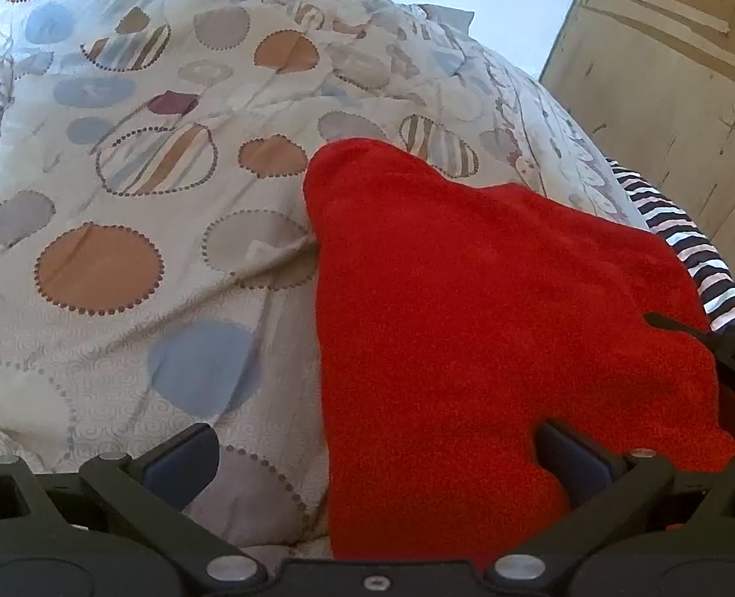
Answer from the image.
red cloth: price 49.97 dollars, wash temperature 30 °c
Question: How far does the camera sit from the point at (726, 132) in m?
Answer: 0.757

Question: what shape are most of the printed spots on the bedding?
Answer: round or oval

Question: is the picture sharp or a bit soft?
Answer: a bit soft and grainy

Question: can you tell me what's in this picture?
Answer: a red cloth lies on a patterned quilt, with a gripper's dark jaws along the bottom edge and some wood at the top right.

Question: What's the depth of the red cloth located at (477, 316) in this frame in m?
Answer: 0.163

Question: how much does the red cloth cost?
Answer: 49.97 dollars

